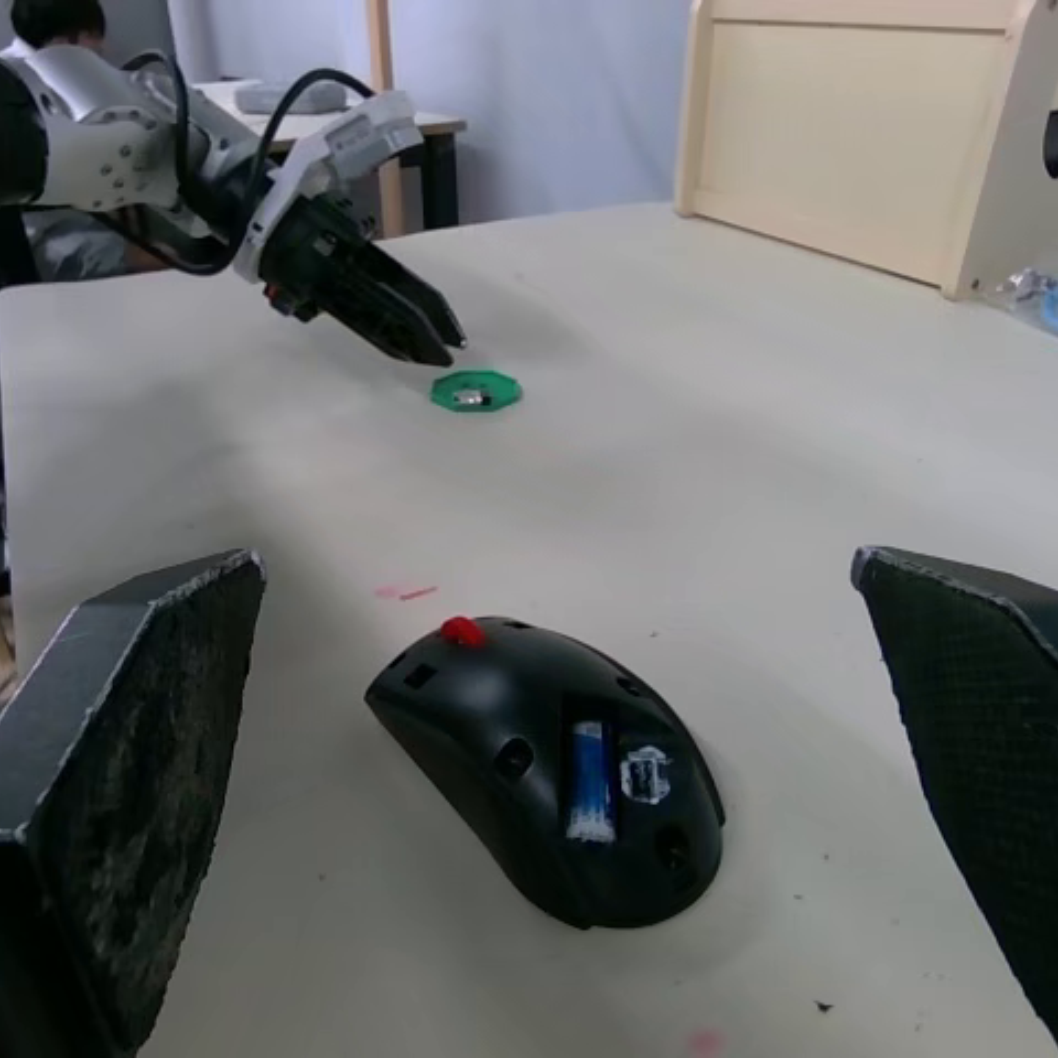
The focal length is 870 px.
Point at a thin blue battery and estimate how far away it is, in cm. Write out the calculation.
Position in the image: (589, 781)
Edges: (591, 721), (591, 840)
Span in the image = 840 − 721 = 119 px
Actual span ≈ 3.0 cm
Distance = focal length × actual span ÷ span in the image = 870 × 3.0 ÷ 119 = 21.9 cm
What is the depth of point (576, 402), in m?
0.447
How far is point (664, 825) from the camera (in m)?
0.200
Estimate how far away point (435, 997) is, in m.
0.186
